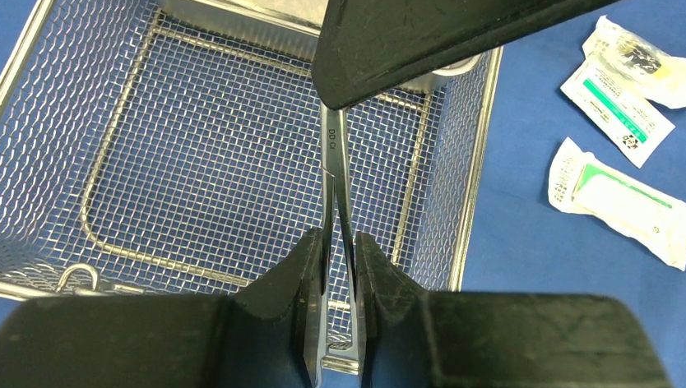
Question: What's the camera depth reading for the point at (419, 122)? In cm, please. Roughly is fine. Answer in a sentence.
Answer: The camera is separated from the point at (419, 122) by 27 cm.

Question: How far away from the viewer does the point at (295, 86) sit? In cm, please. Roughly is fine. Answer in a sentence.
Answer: Relative to the camera, the point at (295, 86) sits at a depth of 26 cm.

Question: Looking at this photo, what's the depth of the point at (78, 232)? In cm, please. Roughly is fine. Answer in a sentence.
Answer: The camera sees the point at (78, 232) at a depth of 22 cm.

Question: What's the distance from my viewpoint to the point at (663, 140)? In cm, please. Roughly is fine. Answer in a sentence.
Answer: The point at (663, 140) appears at a camera distance of 29 cm.

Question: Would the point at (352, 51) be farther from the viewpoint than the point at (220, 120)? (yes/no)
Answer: No.

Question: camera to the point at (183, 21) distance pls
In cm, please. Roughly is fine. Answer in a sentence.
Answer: The camera sees the point at (183, 21) at a depth of 25 cm.

